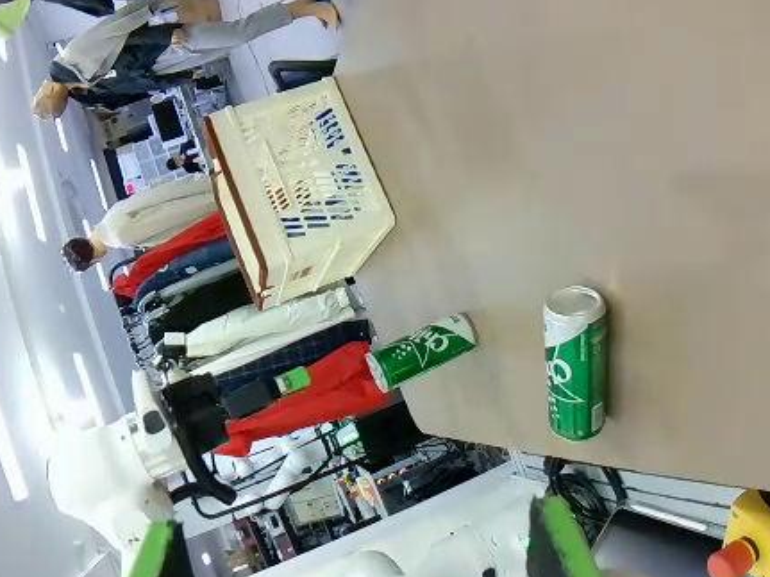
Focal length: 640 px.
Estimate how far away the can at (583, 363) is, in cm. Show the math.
Actual size ≈ 5.0 cm
Edge pixels: (547, 363), (606, 363)
Size in pixels = 606 - 547 = 59 px
Distance = focal length * actual size / size in pixels = 640 * 5.0 / 59 = 54.2 cm
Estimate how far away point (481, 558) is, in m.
1.045
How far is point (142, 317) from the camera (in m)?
2.283
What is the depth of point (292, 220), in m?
0.874
